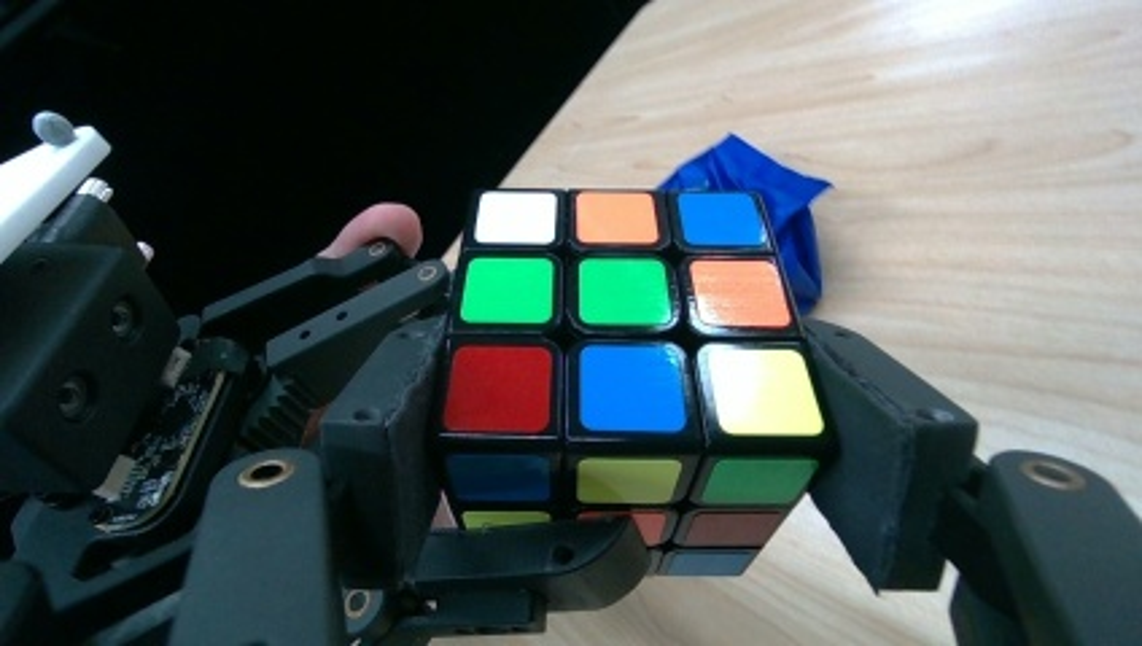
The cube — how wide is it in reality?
0.052 metres.
